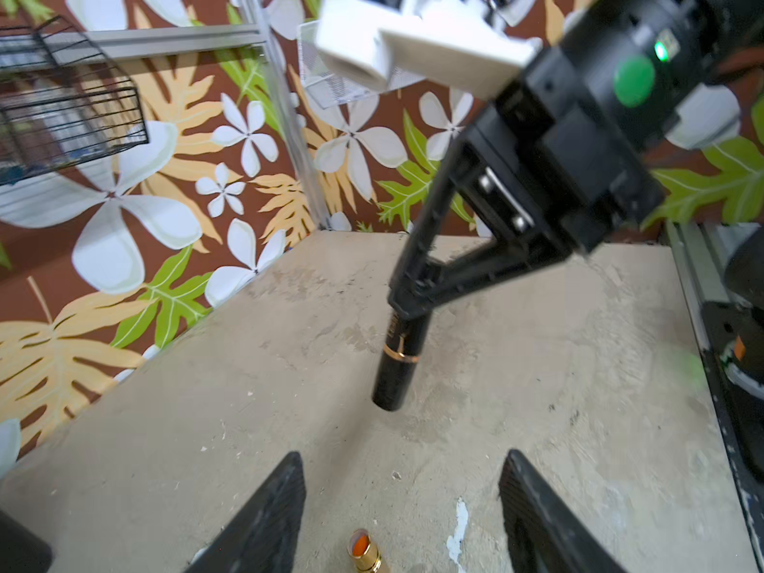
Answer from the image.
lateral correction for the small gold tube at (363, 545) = Left.
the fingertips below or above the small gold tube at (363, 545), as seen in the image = Above.
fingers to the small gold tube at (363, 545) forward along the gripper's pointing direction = 5.6 cm.
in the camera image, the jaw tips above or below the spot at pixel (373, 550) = Above.
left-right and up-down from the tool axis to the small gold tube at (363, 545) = Left 2.9 cm and down 15.1 cm.
